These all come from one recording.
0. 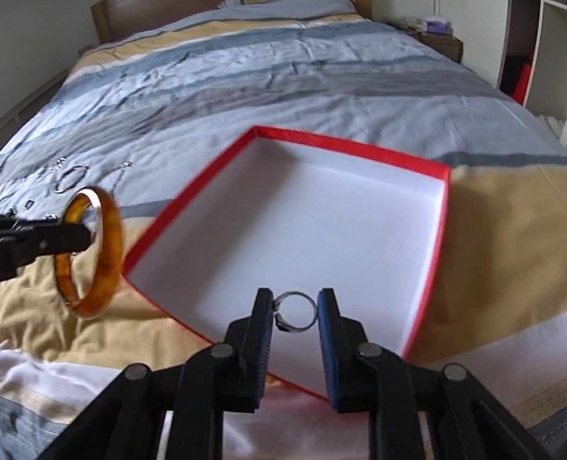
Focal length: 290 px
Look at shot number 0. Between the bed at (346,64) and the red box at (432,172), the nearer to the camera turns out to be the red box.
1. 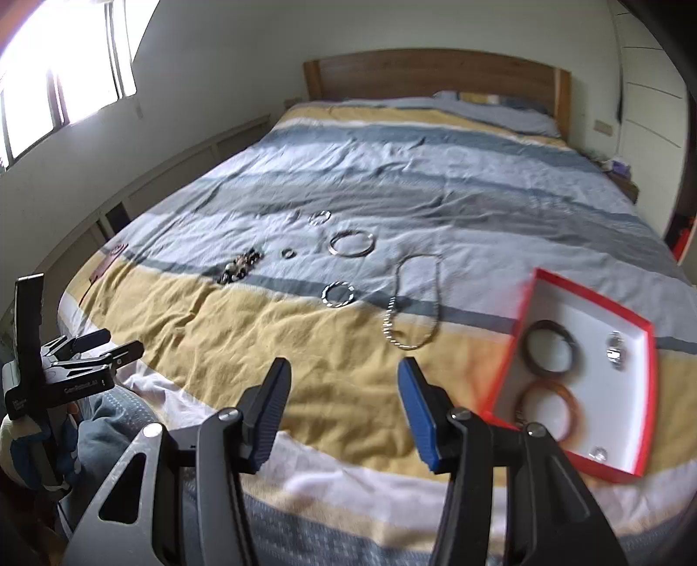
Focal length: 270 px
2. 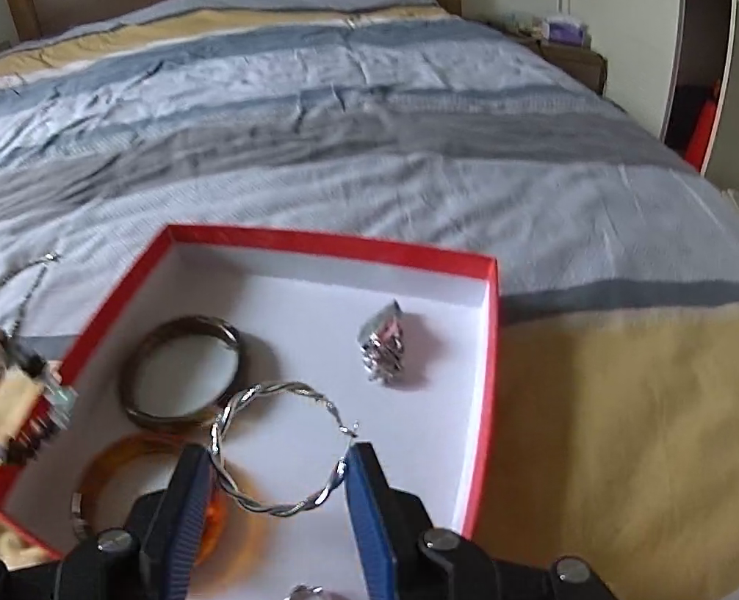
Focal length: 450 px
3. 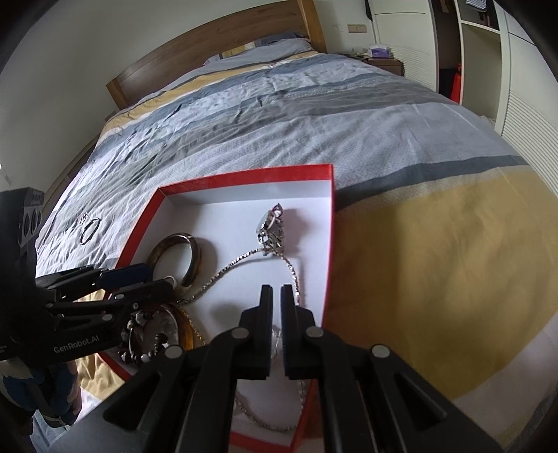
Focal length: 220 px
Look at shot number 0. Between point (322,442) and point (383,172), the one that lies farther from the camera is point (383,172).
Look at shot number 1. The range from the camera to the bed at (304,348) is 28.2cm.
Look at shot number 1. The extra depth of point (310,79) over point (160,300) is 111.8cm.
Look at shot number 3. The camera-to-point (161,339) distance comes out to 15.4cm.
